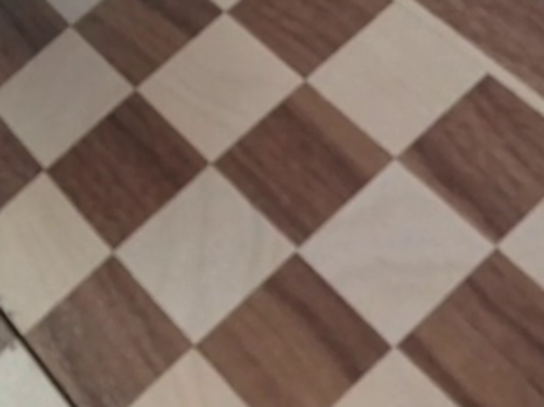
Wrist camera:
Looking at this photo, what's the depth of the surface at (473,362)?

around 0.172 m

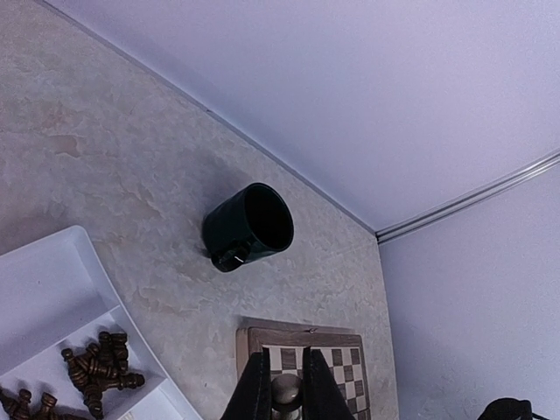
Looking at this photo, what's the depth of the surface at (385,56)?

around 0.440 m

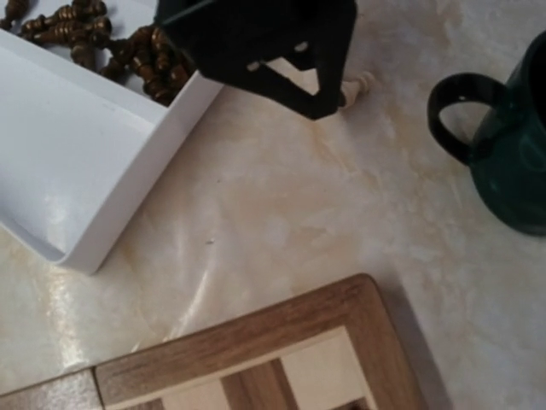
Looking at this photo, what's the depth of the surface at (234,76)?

around 0.172 m

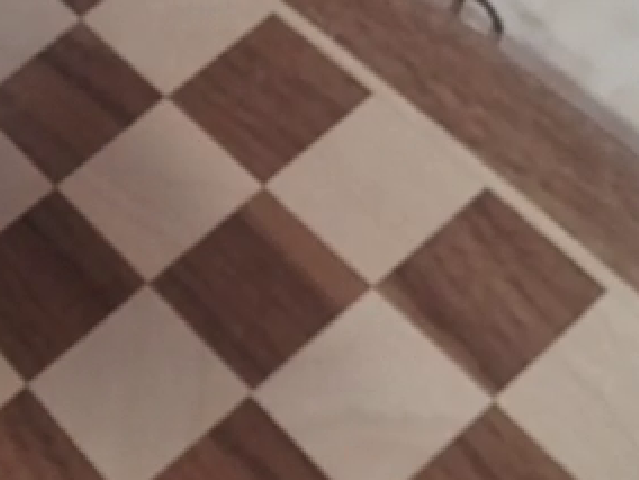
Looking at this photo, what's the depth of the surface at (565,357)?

around 0.201 m

